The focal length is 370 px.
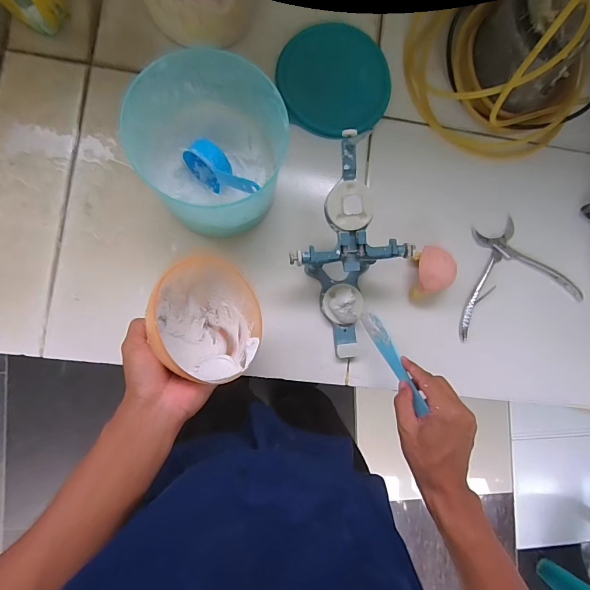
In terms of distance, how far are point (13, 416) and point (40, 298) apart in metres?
1.015

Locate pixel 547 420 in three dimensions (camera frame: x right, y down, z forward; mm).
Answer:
(1052, 522, 1531)

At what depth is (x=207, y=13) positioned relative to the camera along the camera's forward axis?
0.452m

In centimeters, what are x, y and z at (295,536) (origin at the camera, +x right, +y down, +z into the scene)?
(0.1, 19.9, 30.3)

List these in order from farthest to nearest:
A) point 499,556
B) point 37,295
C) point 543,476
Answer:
point 543,476
point 37,295
point 499,556

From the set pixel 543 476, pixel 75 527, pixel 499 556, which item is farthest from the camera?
pixel 543 476

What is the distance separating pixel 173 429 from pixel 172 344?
98 millimetres

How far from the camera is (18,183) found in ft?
1.560

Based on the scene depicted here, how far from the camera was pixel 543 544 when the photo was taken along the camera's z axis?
1.510m

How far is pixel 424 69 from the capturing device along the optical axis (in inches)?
21.31

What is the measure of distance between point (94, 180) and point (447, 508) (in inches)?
22.21

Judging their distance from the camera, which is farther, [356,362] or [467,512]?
[356,362]

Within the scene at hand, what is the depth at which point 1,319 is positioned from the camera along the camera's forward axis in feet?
1.510

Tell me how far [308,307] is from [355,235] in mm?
130

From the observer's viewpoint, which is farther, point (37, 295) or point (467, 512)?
point (37, 295)

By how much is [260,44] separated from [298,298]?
37.5 cm

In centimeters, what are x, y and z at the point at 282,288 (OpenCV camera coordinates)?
(-1.7, -0.9, 50.7)

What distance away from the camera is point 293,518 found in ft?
1.049

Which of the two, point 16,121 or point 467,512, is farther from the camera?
point 16,121

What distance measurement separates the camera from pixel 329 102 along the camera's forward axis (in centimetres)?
53.2

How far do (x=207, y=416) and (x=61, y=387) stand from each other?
96.4cm

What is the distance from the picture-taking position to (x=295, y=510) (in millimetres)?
329

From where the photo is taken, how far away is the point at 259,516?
311 mm
